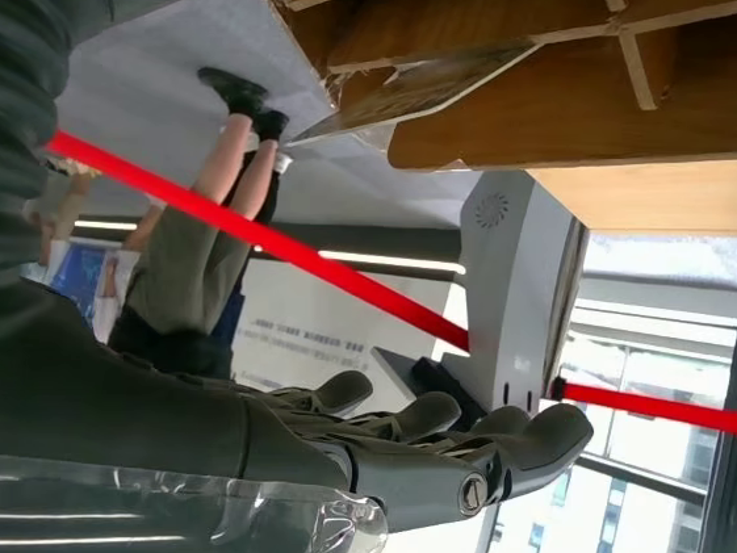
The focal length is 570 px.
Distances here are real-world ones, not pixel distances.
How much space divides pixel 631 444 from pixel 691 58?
4.145 meters

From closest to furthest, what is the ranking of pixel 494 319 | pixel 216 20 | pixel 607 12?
pixel 607 12, pixel 494 319, pixel 216 20

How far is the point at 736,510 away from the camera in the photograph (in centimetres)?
299.6

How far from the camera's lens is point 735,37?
0.133 m

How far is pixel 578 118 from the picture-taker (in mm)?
157

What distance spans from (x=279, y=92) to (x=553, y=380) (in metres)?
1.656

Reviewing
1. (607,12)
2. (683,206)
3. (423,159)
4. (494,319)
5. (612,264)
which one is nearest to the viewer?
(607,12)

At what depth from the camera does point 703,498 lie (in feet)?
10.744

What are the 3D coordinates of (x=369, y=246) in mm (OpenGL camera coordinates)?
(22, 222, -4216)

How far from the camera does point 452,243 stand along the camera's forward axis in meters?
3.686

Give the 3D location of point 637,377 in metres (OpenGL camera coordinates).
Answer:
(1.917, -0.721, -3.835)

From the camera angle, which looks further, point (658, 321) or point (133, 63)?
point (658, 321)

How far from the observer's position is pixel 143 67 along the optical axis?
2611mm

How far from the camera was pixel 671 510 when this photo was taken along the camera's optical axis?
11.115ft

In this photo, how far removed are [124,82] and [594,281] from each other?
3.148m

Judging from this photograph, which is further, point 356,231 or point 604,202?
point 356,231

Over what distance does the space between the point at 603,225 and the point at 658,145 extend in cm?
48.4

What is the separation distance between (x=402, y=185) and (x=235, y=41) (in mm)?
1261

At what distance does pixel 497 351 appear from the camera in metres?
1.263

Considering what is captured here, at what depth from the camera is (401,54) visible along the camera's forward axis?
17.4 centimetres

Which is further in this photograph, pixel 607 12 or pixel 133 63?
pixel 133 63

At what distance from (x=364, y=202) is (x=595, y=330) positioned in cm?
201.8

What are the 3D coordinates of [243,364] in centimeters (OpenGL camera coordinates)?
(-102.1, -73.4, -482.7)
